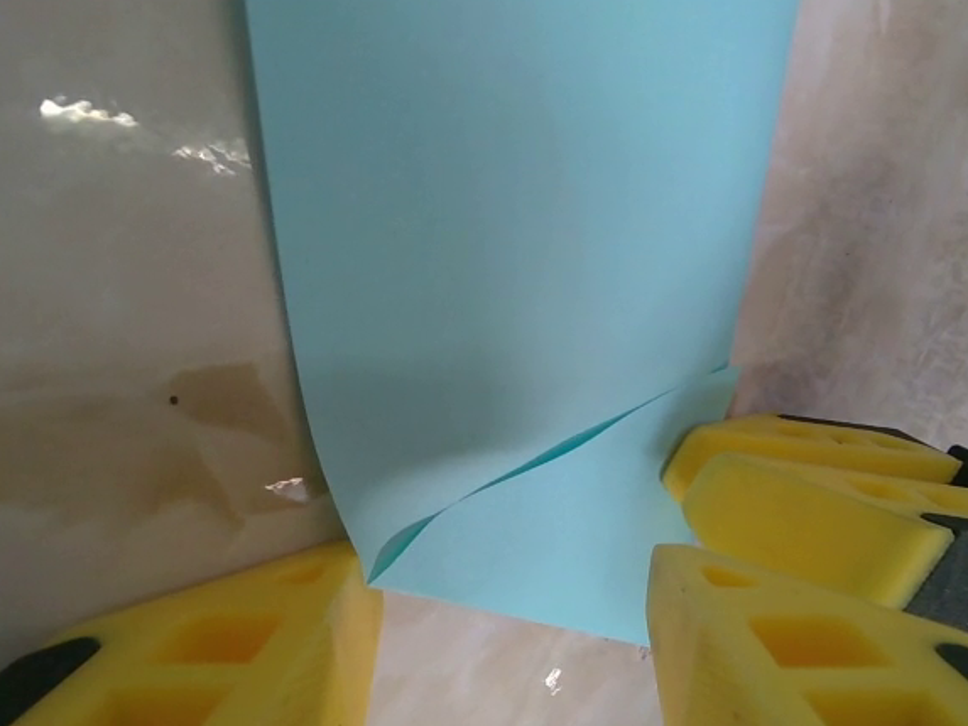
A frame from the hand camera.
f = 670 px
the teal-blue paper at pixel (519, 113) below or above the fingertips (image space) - Above
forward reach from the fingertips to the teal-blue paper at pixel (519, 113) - 21 mm
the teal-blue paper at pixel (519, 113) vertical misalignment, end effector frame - Up by 59 mm
